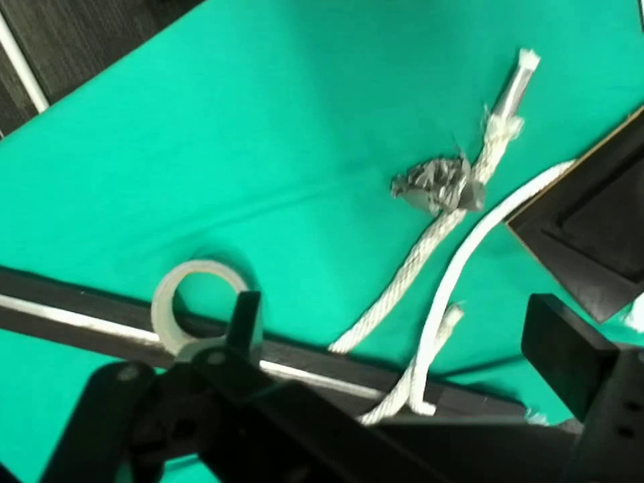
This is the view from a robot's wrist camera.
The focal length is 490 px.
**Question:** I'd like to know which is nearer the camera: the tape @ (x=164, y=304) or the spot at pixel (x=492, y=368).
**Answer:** The tape @ (x=164, y=304)

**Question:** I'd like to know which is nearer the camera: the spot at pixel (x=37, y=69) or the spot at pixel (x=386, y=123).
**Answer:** The spot at pixel (x=386, y=123)

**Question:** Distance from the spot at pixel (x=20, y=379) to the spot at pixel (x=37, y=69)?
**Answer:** 100.9cm

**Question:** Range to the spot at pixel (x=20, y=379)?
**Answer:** 55.0cm

